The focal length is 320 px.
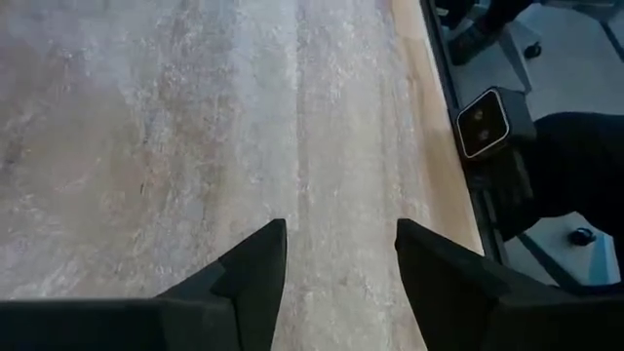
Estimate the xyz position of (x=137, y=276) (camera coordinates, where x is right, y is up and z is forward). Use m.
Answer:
(-0.096, -0.052, 0.171)

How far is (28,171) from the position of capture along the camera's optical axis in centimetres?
17.9

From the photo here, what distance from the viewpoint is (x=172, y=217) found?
0.617 feet

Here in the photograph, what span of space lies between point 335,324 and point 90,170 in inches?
6.81

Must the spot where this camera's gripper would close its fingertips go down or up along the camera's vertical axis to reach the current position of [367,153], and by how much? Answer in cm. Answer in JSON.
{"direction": "up", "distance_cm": 4.0}

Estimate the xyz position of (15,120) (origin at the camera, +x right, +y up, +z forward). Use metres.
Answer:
(-0.181, 0.037, 0.189)

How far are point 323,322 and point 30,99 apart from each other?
22.7 centimetres

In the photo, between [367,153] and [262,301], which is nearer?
[262,301]

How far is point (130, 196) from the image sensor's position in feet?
0.615

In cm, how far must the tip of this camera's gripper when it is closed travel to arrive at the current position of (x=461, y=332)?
4.9

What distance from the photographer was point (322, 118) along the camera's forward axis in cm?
24.7

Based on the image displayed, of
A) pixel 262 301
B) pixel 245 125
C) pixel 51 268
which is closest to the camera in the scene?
pixel 262 301

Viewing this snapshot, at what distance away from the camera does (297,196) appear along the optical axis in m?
0.214

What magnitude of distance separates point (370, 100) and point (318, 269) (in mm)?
148

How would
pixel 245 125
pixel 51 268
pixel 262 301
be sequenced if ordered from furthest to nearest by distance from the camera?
pixel 245 125
pixel 51 268
pixel 262 301

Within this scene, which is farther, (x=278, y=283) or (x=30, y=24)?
(x=30, y=24)

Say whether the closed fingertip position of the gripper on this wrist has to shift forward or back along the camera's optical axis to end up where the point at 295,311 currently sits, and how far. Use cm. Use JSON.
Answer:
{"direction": "forward", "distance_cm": 7.3}

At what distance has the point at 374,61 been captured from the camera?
0.948 ft

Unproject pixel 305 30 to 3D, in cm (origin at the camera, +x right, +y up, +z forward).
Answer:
(-0.8, 13.5, 28.3)

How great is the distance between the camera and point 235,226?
19.5 centimetres

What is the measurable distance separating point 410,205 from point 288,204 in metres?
0.091

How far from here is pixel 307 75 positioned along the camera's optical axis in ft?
0.858

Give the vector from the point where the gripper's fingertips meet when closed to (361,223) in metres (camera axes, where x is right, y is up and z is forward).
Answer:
(0.022, -0.010, 0.107)

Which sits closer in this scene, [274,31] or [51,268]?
[51,268]

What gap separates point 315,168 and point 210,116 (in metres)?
0.083

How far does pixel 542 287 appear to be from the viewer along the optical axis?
62 millimetres
